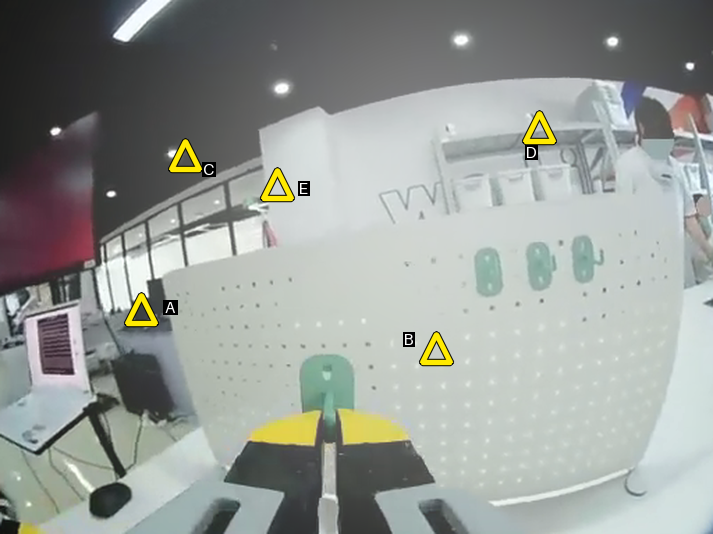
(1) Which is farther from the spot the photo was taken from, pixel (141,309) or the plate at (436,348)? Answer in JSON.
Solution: {"answer": "pixel (141,309)"}
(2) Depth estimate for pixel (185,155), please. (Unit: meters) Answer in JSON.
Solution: {"answer_m": 3.38}
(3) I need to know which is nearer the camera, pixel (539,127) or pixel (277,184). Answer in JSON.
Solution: {"answer": "pixel (539,127)"}
